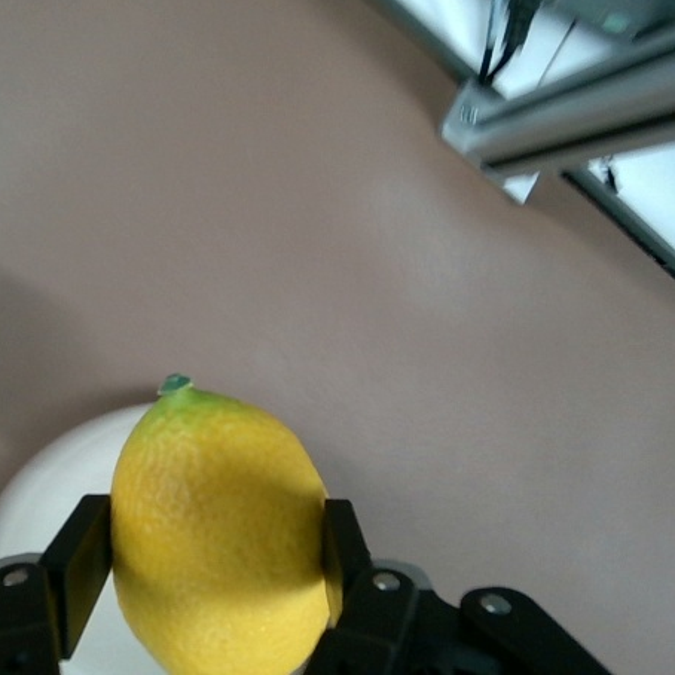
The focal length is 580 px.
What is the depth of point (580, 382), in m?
0.419
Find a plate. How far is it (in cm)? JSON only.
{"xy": [33, 513], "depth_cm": 29.8}
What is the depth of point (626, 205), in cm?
41.6
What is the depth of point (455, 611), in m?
0.111
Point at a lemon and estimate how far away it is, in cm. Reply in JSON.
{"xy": [219, 527], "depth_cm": 13.0}
